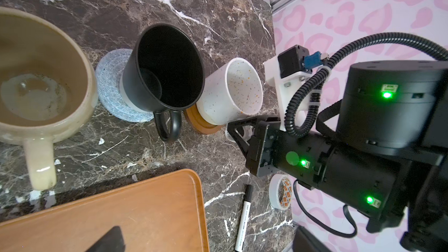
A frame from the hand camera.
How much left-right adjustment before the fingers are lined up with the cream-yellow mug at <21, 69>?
Left: 197 mm.
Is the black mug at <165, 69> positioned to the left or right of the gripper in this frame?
Left.
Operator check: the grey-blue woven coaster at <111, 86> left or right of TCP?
Left.
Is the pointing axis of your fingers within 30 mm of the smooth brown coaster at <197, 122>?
No.
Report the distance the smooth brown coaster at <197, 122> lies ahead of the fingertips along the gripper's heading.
Approximately 251 mm.
